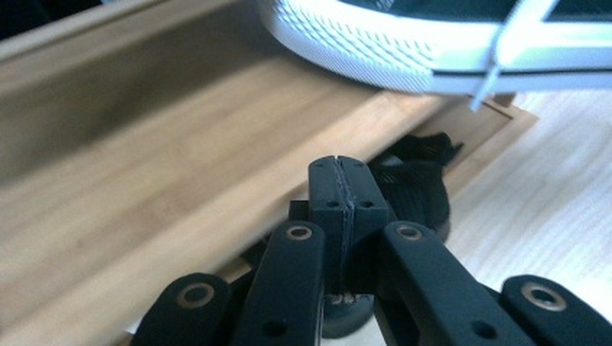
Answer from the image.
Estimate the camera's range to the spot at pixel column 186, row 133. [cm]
15

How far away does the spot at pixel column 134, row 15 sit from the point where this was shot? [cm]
23

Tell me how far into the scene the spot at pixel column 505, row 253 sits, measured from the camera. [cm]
29

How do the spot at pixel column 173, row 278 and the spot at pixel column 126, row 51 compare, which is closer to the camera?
spot at pixel column 173, row 278

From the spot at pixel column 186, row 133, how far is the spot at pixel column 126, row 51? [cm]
10

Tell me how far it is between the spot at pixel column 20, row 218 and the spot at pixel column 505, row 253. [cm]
35

